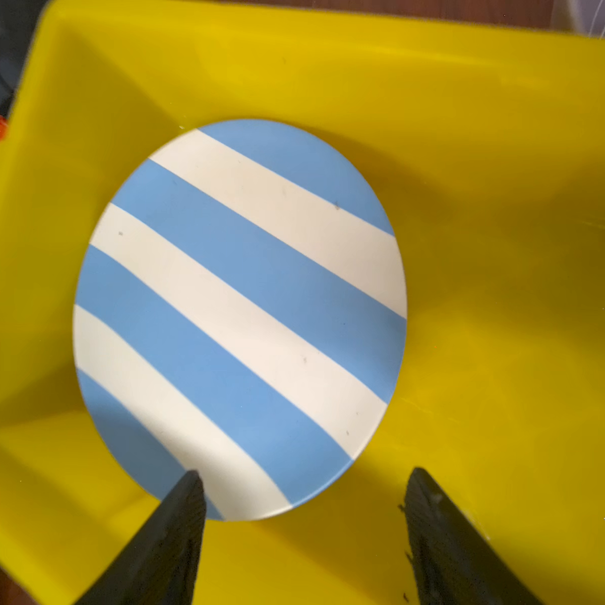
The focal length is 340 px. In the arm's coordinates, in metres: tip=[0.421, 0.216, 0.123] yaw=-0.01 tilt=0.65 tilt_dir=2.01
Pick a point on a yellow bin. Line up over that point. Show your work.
Yellow bin: at (573, 131)
Where the gripper would land: (346, 425)
Offset right in the picture ≈ 0.085 m
Offset up in the picture ≈ 0.103 m
Picture right, in the arm's axes = (cos(yaw), sin(yaw)) = (cos(-0.01), sin(-0.01)) = (1.000, -0.010)
Picture up, in the arm's axes = (-sin(yaw), cos(yaw)) = (0.010, 1.000)
Move = offset right · picture right + offset up · picture up = 0.085 · (1.000, -0.010) + 0.103 · (0.010, 1.000) = (0.086, 0.102) m
Target = tip + move = (0.421, 0.216) + (0.086, 0.102) = (0.507, 0.318) m
Length of the move = √(0.086² + 0.102²) = 0.133 m
Lined up before the move (within 0.02 m)? 0.133 ≥ 0.02, so no
